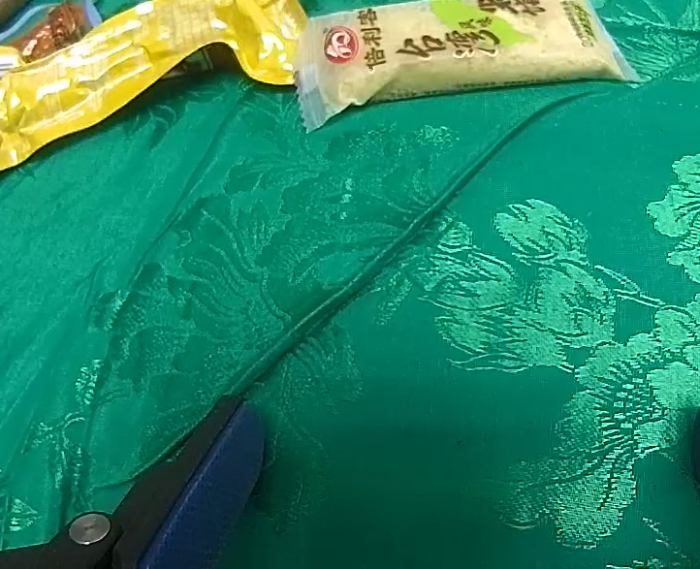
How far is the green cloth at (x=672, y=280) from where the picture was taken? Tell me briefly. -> About 125mm from the camera.
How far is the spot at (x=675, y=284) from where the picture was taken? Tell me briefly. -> About 124mm from the camera.
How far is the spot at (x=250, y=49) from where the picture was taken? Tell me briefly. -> About 186mm from the camera.
